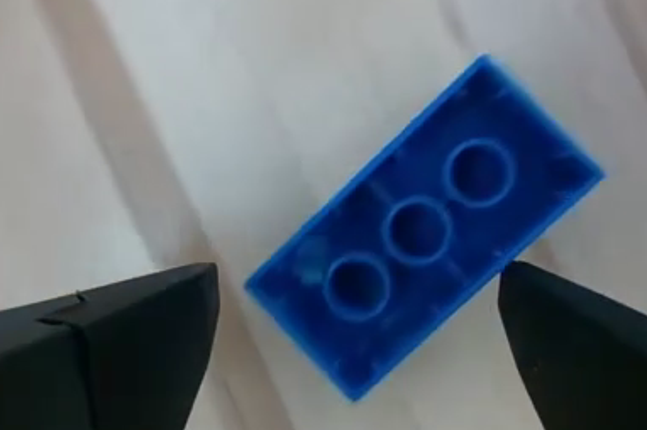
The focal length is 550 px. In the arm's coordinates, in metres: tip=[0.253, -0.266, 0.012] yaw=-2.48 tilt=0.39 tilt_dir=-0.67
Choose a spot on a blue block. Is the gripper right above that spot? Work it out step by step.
Blue block: pixel (425, 227)
Spot straight below the gripper: (357, 288)
Offset right in the image ≈ 0.014 m
Offset up in the image ≈ 0.012 m
Image right, in the arm's axes = (cos(yaw), sin(yaw)) = (cos(-2.48), sin(-2.48)) = (-0.789, -0.614)
Image up, in the arm's axes = (-sin(yaw), cos(yaw)) = (0.614, -0.789)
Move = offset right × image right + offset up × image up = 0.014 × (-0.789, -0.614) + 0.012 × (0.614, -0.789) = (-0.004, -0.018) m
Target = tip + move = (0.253, -0.266) + (-0.004, -0.018) = (0.249, -0.284) m
Length of the move = √((-0.004)² + (-0.018)²) = 0.018 m
Lined up (within 0.02 m)? 0.018 < 0.02, so yes
